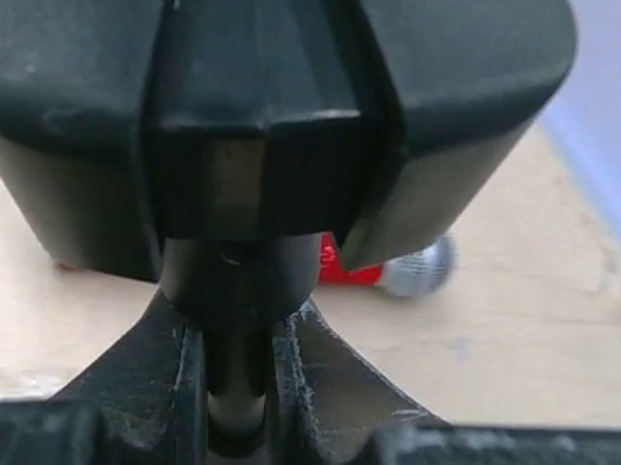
Is it the surface at (560, 141) or the surface at (317, 100) that's farther from the camera?
Answer:
surface at (560, 141)
Of the two, the surface at (555, 284) and the surface at (280, 36), which is closest to the camera?
Answer:
surface at (280, 36)
State how much farther from the camera the surface at (542, 237) is than the surface at (346, 190). (Unit: meters) No need to be exact.
Answer:
0.47
Find the distance between the surface at (505, 26) and the camera. (Unit: meters) No need to be exact.
Answer:
0.06
How far off is the surface at (555, 284) from the surface at (317, 100)? (Unit: meters) No need to be exact.
Answer:
0.49
What's the spatial distance between the surface at (346, 190) and the surface at (560, 141)? (Unit: meters) No need to be exact.
Answer:
0.57
